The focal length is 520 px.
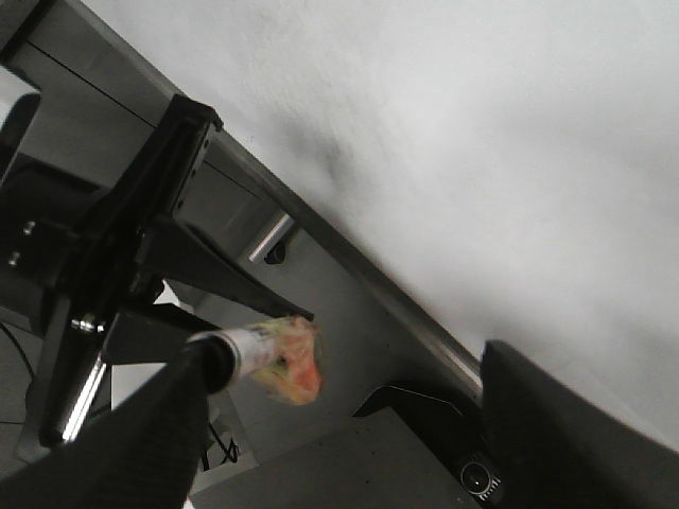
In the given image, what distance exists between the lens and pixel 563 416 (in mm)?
81

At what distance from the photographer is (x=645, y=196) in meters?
0.172

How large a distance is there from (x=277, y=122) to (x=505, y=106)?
0.636ft

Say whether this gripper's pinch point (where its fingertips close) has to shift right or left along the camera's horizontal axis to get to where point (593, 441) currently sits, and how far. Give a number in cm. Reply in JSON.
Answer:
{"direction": "right", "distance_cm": 3.5}

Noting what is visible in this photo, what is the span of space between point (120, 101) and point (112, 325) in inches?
39.70

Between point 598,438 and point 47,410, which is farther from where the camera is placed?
point 47,410

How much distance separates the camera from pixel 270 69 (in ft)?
1.121

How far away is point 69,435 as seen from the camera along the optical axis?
209 millimetres

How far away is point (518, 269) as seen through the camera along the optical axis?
0.750 ft

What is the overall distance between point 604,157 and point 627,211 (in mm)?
20

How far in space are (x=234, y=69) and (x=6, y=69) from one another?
21.8cm

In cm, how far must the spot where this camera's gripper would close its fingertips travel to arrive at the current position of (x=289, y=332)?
5.8

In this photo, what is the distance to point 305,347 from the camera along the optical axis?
17.8cm

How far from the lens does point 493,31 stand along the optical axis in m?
0.195

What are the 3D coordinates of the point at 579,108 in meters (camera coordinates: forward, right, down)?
(0.179, 0.081, -0.046)

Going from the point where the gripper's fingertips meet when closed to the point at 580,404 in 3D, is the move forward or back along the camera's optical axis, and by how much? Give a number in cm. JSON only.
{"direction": "back", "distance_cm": 3.1}

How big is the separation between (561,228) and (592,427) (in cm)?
13.7

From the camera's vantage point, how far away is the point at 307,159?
0.346m

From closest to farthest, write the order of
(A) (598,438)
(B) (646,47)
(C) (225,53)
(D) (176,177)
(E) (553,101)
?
(A) (598,438), (B) (646,47), (E) (553,101), (D) (176,177), (C) (225,53)

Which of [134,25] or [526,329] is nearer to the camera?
[526,329]

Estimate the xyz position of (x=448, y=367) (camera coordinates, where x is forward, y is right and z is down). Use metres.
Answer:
(0.290, 0.058, 0.069)

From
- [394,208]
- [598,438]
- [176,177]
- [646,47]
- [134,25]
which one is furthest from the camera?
[134,25]

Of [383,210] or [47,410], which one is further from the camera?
[383,210]

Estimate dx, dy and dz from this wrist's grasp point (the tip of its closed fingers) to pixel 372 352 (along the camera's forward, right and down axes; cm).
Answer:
(116.8, 7.1, 23.8)

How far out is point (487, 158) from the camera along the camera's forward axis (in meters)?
0.220

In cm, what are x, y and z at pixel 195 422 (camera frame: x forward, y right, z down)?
(10.1, -2.9, 3.5)

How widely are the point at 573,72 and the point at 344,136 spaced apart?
5.75 inches
